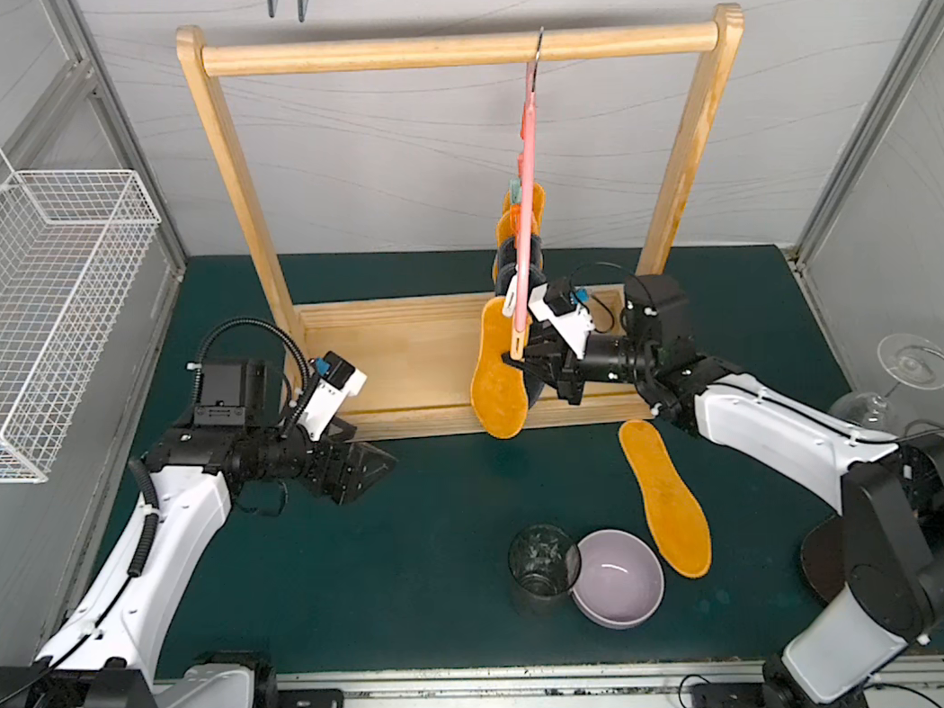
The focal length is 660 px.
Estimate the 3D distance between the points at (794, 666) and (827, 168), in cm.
83.2
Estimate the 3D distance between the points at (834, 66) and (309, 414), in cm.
90.9
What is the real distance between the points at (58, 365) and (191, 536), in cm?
24.0
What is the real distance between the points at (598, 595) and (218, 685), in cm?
45.2
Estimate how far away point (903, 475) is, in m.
0.51
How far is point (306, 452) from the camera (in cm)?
70.6
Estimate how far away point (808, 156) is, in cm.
112.4
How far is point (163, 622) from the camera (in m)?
0.47
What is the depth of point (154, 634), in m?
0.46
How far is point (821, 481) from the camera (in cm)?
53.2
